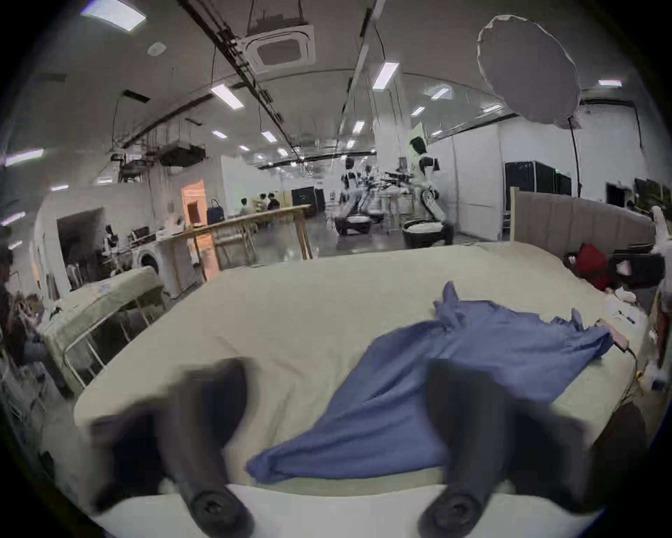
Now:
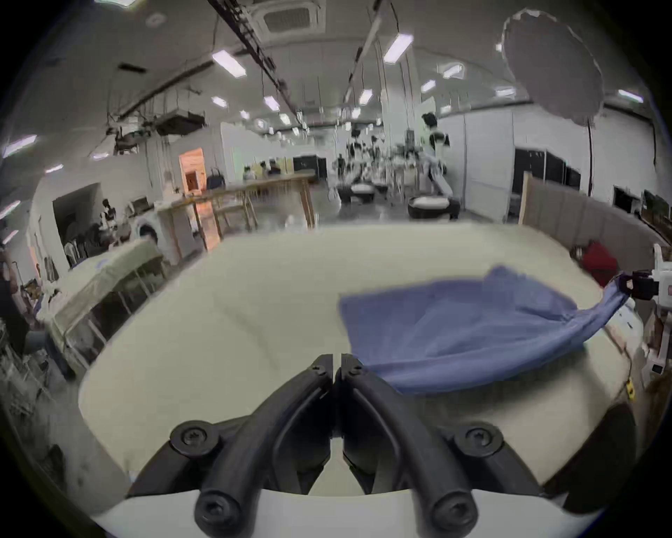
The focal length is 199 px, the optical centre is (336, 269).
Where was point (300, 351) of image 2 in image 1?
[280, 397]
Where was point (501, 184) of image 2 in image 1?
[493, 203]
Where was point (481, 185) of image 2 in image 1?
[473, 206]
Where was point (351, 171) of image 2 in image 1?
[347, 202]
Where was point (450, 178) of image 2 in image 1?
[443, 202]
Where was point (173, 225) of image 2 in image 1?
[173, 256]
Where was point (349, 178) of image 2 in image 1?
[345, 209]
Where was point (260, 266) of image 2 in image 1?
[250, 310]
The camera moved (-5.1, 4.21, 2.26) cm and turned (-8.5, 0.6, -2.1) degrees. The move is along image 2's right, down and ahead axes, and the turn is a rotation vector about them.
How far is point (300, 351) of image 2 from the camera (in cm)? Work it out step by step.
Match in image 1: (280, 397)
Lens distortion: too large to triangulate
Depth ≈ 30.0 cm
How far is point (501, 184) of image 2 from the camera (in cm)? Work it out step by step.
Match in image 1: (493, 203)
Lens distortion: too large to triangulate
Depth ≈ 202.8 cm
